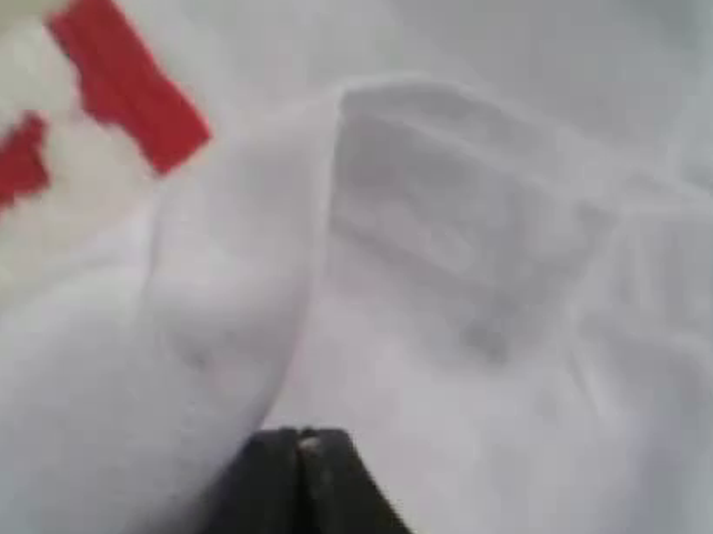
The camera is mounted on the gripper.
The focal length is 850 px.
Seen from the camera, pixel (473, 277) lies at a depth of 17.0 centimetres.
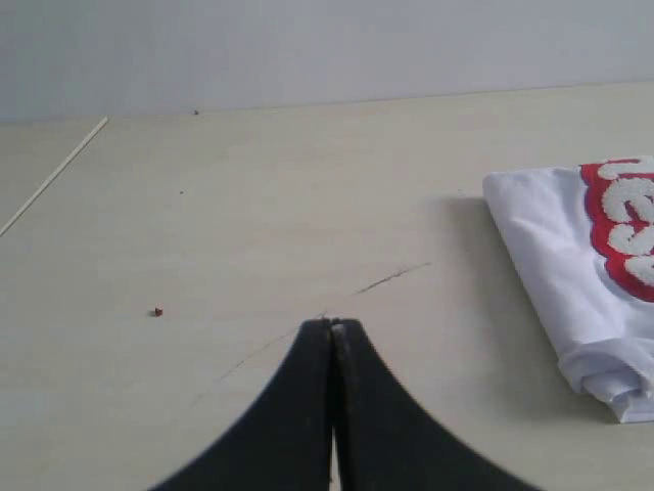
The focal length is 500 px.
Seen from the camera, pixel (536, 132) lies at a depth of 54.8 centimetres.
